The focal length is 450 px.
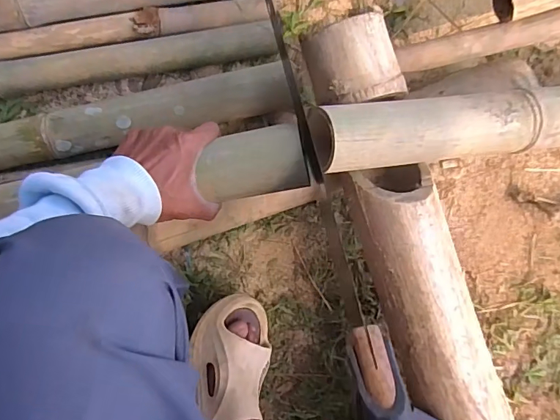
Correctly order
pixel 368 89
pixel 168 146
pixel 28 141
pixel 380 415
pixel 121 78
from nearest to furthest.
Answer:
pixel 380 415 < pixel 168 146 < pixel 368 89 < pixel 28 141 < pixel 121 78

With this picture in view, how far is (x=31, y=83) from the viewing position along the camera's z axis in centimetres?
56.7

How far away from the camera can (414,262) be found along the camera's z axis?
0.485 meters

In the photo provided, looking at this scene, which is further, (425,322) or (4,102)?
(4,102)

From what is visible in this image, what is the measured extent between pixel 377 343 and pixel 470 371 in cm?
21.0

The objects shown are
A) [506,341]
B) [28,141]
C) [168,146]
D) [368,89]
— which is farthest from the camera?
[506,341]

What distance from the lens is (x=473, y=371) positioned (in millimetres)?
501

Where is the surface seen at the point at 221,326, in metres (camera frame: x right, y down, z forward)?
(-0.074, 0.141, 0.534)

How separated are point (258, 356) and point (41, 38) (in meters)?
0.512

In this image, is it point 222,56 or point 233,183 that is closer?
point 233,183

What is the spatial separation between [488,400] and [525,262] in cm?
24.2

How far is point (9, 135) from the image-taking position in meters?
0.527

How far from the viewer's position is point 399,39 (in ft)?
2.189

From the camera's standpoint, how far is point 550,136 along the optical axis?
50.6cm

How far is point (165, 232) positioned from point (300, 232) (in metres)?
0.198

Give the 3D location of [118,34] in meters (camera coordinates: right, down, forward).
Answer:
(-0.224, -0.240, 0.581)

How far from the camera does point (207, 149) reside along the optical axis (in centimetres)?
42.9

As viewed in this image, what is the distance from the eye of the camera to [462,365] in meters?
0.499

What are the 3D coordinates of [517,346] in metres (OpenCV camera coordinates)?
(0.310, 0.184, 0.668)

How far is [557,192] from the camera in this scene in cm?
68.1

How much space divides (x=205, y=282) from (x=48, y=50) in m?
0.389

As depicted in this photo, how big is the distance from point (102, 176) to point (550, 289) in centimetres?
60.5

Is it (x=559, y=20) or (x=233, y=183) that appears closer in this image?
(x=233, y=183)
